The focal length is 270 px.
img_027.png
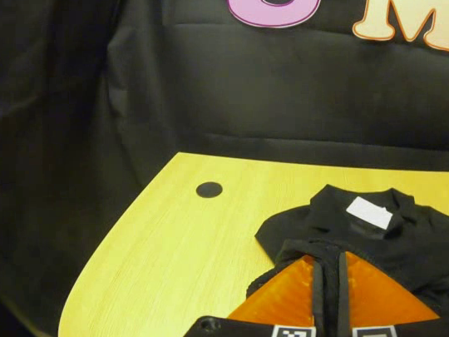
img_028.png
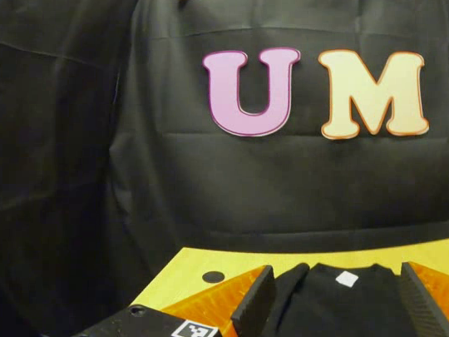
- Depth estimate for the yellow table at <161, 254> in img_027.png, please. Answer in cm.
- That's 36.3 centimetres.
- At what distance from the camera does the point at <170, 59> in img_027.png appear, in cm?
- Close to 71.0 centimetres.
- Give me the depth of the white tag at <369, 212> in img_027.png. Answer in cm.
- Depth: 36.7 centimetres.
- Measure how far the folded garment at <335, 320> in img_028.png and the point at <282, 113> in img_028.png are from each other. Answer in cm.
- My estimate is 59.3 centimetres.
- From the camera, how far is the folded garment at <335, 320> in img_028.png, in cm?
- Estimated at 33.8 centimetres.
